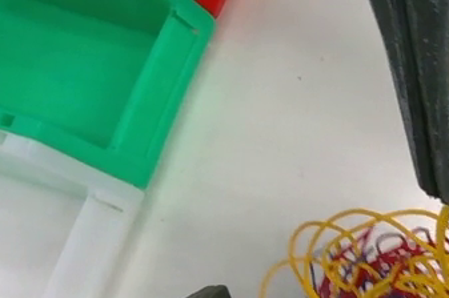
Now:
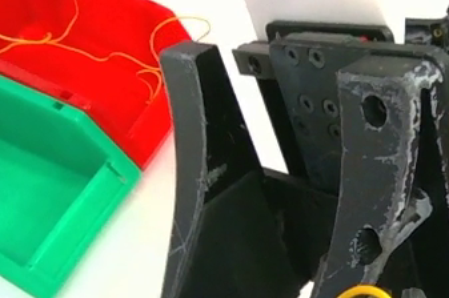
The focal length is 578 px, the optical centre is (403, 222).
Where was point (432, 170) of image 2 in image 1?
moved
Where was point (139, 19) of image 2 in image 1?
out of view
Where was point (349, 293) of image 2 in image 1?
moved
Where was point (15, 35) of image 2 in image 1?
out of view
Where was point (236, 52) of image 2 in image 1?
out of view
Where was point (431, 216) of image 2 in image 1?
moved
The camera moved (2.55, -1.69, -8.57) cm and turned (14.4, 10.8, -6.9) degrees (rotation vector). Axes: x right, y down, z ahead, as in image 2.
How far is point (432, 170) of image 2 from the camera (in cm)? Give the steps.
In image 1: it moved, so can't triangulate
Estimated depth ≈ 14.4 cm
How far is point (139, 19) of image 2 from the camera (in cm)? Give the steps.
In image 1: out of view, so can't triangulate
Estimated depth ≈ 46.8 cm
